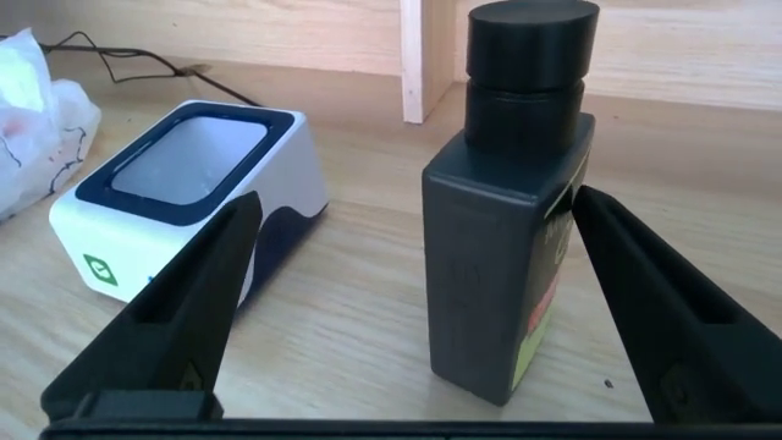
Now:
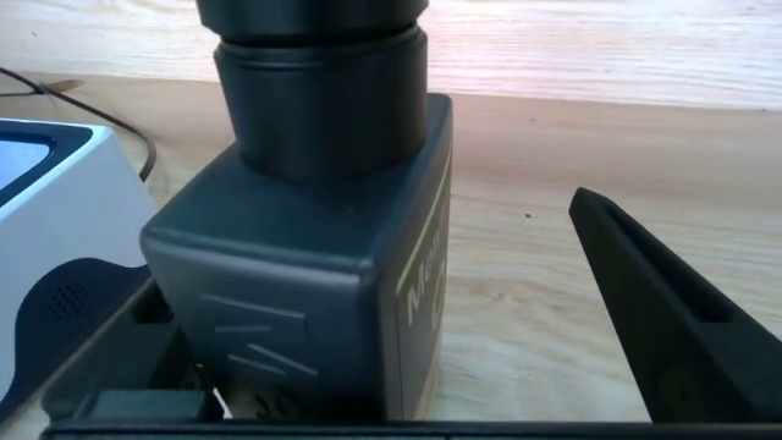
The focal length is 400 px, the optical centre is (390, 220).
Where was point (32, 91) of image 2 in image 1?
[173, 73]
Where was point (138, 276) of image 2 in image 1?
[310, 224]
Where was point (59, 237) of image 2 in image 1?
[277, 191]
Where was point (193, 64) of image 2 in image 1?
[305, 53]
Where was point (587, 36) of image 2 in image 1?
[677, 41]
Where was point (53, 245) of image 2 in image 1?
[274, 195]
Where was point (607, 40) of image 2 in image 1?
[697, 46]
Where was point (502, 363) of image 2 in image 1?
[593, 307]
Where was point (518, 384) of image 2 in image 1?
[606, 322]
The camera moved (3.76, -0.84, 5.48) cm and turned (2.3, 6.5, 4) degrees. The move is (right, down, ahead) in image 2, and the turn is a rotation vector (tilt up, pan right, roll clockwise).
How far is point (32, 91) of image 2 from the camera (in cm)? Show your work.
In image 1: (173, 73)
Lens distortion: small
Without the rotation = (173, 73) rotated by (-2.3, -6.5, -4) degrees = (104, 99)
Shift in x = 104 − 32 = 72 px
Pixels from centre = 104 − 390 = -286 px
Depth = (focal length × move right − pixels from centre × move ahead) / shift = (400 × 3.76 − (-286) × 5.48) / 72 = (1504 − (-1567.28)) / 72 = 3071.28 / 72 = 42.7 cm
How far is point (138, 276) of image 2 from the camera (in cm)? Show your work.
In image 1: (310, 224)
Lens distortion: small
Without the rotation = (310, 224) rotated by (-2.3, -6.5, -4) degrees = (262, 248)
Shift in x = 262 − 138 = 124 px
Pixels from centre = 262 − 390 = -128 px
Depth = (focal length × move right − pixels from centre × move ahead) / shift = (400 × 3.76 − (-128) × 5.48) / 124 = (1504 − (-701.44)) / 124 = 2205.44 / 124 = 17.8 cm
